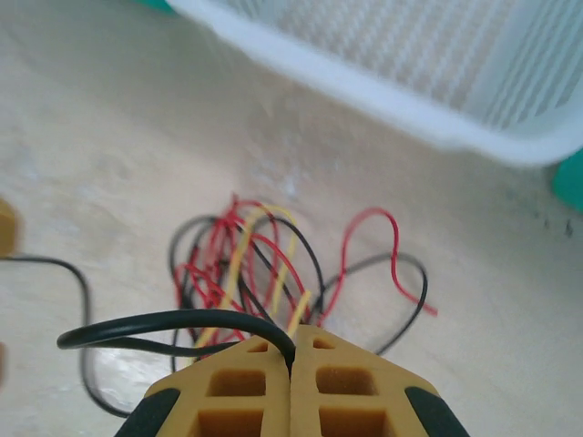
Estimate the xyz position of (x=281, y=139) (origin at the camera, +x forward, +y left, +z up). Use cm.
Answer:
(29.7, 0.7, 6.3)

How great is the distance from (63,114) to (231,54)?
6.18 inches

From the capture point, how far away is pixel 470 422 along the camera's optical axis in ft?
0.836

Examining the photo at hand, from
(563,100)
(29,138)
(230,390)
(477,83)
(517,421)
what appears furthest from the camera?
(29,138)

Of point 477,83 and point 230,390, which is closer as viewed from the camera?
point 230,390

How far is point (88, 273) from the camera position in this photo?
28.8 centimetres

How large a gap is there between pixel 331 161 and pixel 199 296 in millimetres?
149

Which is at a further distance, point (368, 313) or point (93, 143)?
point (93, 143)

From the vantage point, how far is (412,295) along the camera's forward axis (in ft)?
0.889

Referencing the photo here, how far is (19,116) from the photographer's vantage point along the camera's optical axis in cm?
31.4

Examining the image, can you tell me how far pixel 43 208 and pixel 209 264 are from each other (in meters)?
0.152

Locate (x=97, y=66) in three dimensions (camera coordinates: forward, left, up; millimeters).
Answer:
(318, 172, 133)

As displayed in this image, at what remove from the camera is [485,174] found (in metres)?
0.282

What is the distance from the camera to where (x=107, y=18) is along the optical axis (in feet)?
1.066

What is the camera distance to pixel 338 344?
0.082 metres

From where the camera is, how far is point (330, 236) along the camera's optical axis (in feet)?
0.925

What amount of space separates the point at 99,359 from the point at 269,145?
21.5 cm

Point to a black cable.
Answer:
(164,325)
